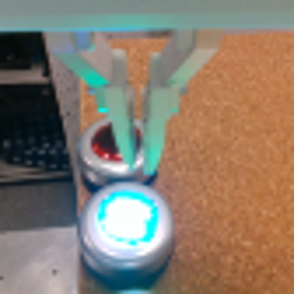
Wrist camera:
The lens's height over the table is 264 millimetres.
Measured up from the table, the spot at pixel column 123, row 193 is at 40 millimetres.
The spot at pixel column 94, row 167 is 35 millimetres above the table.
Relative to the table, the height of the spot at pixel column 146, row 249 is 36 millimetres.
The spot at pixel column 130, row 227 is 41 millimetres above the table.
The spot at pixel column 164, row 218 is 37 millimetres above the table.
